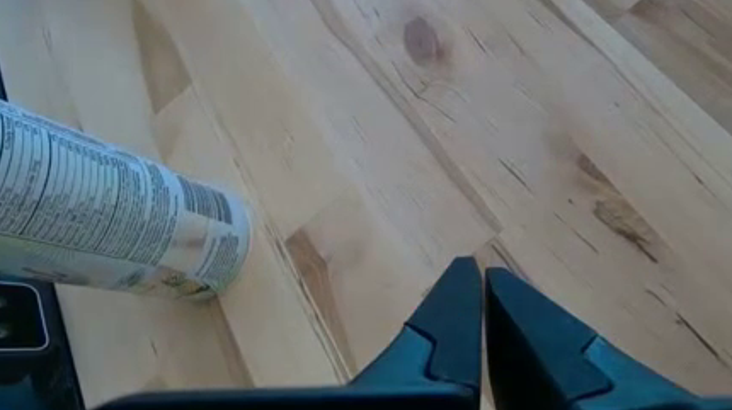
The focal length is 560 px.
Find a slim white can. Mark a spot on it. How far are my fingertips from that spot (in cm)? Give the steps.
Where the fingertips would meet: pixel (494, 284), depth ≈ 10.9 cm
Slim white can: pixel (19, 199), depth ≈ 17.6 cm
Ahead = object depth − fingertip depth = 17.6 − 10.9 = 6.7 cm
Right of the fingertips ≈ -14.6 cm
Down from the fingertips ≈ -1.5 cm
Distance = √(ahead² + right² + down²) = √(6.7² + (-14.6)² + (-1.5)²) = 16.1 cm
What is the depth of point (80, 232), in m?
0.20
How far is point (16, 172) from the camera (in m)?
0.17
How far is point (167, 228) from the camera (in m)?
0.23
